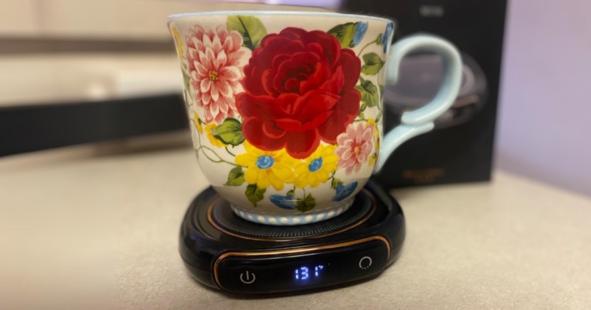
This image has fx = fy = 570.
Operator: Could you tell me how far apart the light blue mug handle at column 437, row 103 and the mug rim at column 273, row 13 really are (cm)? No need to be exact.
Robot: around 11 centimetres
Operator: Estimate the distance from the camera to the floral coffee mug at column 295, row 107. Measure in cm. No need to be exact.
Robot: around 23 centimetres
Operator: Which one is farther, camera-wise: the mug rim at column 273, row 13 or the mug base at column 291, row 217?
Robot: the mug base
Operator: Along the viewing direction, how far away is the light blue mug handle at column 437, row 103 (cm)? No need to be exact.
Robot: around 28 centimetres
Operator: So how much further back is point column 487, row 56 than point column 242, row 150, then (cm)? No need to be exact.
Robot: around 12 centimetres
Operator: Which sits closer to the camera, point column 318, row 189 or point column 485, row 146, in this frame?
Robot: point column 318, row 189
